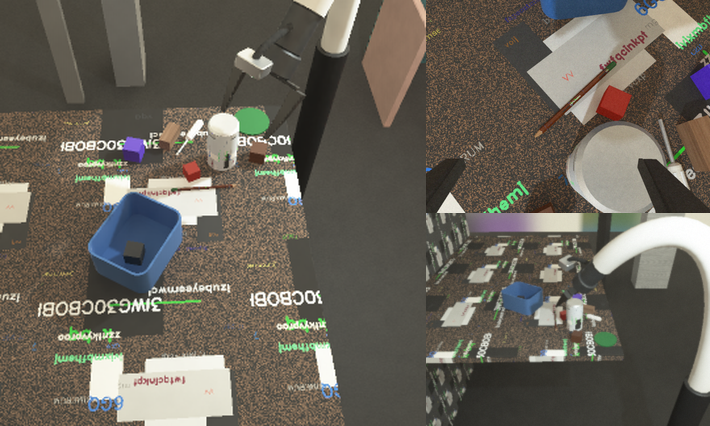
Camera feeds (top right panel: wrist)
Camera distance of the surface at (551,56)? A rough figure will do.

31 cm

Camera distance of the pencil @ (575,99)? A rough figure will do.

29 cm

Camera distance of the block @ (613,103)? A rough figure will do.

27 cm

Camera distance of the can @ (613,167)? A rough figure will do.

16 cm

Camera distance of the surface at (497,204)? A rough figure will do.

26 cm

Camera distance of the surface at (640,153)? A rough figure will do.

16 cm

